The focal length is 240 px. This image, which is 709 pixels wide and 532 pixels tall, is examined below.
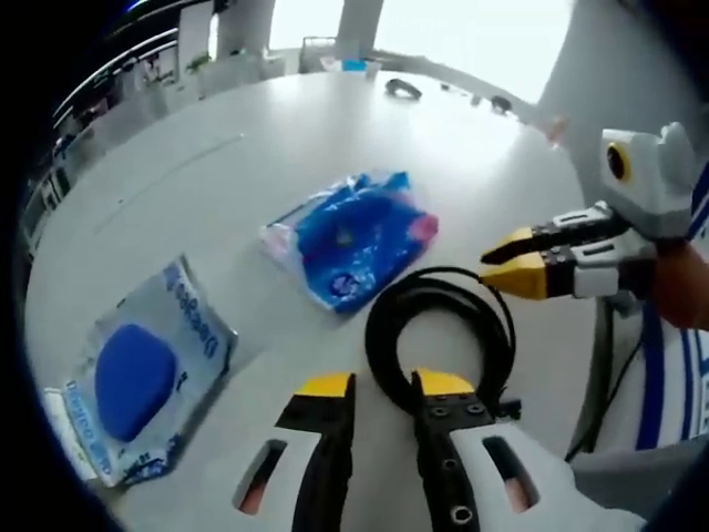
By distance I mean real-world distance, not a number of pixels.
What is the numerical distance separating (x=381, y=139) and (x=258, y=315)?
32.1 centimetres

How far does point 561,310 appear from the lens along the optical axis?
0.641 feet

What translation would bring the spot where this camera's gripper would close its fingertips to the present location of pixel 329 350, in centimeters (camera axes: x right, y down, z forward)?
(-2.8, -0.1, 1.9)

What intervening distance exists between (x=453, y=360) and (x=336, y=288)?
3.79 inches

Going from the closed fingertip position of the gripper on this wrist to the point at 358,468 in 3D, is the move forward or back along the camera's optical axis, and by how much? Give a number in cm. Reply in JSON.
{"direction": "back", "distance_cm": 2.2}

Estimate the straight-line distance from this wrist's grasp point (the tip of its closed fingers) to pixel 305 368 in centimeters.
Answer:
4.4

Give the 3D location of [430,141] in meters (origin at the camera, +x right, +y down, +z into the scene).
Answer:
(0.096, -0.236, 0.367)

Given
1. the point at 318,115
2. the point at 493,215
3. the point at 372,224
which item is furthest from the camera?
the point at 318,115

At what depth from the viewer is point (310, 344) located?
0.470ft

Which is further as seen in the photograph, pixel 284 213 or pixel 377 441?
pixel 284 213

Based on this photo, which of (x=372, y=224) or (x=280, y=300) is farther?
(x=372, y=224)

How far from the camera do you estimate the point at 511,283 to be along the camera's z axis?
136 millimetres

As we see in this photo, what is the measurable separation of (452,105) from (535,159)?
1.167 feet

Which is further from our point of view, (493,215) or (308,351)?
(493,215)

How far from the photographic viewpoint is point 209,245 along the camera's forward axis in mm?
171

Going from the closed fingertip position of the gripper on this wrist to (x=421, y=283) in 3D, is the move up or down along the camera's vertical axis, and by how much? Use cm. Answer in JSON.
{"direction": "up", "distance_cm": 4.3}

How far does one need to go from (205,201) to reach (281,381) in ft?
0.69

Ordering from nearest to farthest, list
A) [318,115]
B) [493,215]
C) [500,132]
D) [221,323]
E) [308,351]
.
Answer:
[221,323] < [308,351] < [493,215] < [318,115] < [500,132]

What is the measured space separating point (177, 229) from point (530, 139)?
108.6 cm

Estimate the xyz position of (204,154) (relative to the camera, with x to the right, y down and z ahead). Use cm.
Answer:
(-26.6, -18.3, 25.5)

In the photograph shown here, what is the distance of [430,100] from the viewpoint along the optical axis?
2.068 ft

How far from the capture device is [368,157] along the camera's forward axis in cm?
28.7

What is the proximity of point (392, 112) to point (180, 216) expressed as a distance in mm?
471

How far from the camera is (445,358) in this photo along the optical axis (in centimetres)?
15.2

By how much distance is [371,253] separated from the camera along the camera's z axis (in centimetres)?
18.0

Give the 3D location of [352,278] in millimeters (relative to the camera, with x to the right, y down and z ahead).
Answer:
(-17, 4, 165)

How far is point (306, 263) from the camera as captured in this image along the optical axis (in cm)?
15.0
